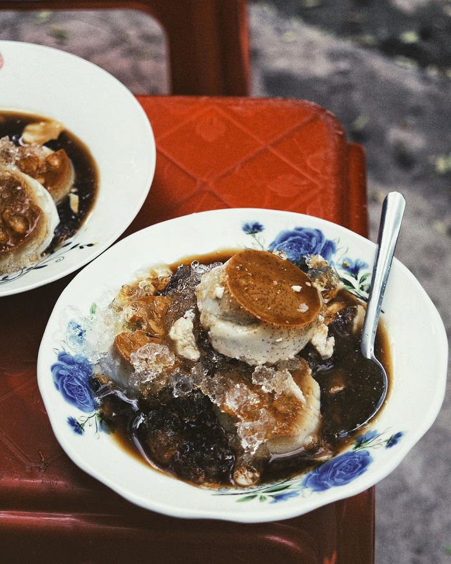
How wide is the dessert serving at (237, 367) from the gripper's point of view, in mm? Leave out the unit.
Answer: 200
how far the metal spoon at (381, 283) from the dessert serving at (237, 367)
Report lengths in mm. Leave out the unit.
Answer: 87
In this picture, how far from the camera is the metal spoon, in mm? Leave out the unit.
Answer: 484
